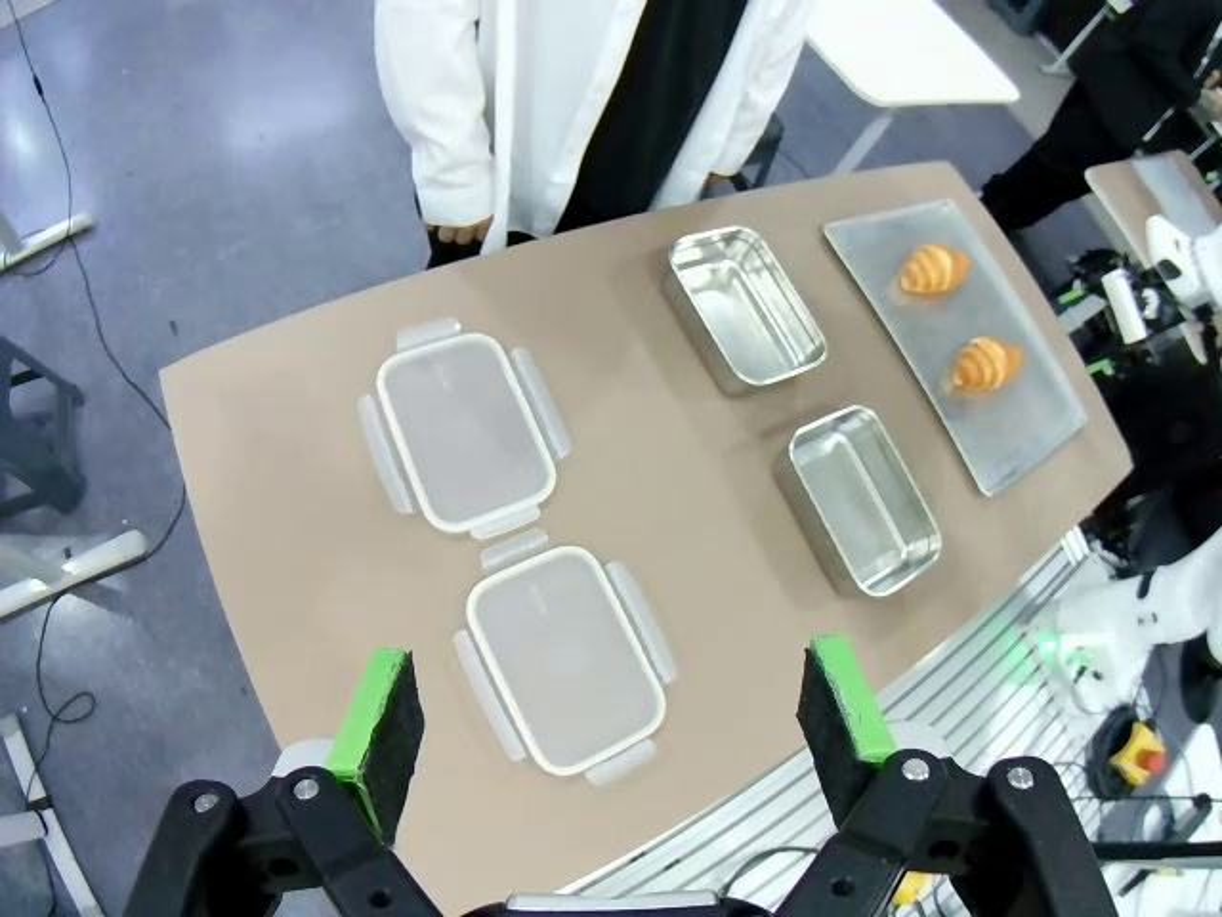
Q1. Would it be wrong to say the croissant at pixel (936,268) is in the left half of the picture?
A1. yes

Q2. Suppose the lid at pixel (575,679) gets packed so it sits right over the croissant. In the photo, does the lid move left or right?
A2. right

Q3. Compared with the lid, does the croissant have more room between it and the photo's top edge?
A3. no

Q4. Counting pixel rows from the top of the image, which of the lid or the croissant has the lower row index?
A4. the croissant

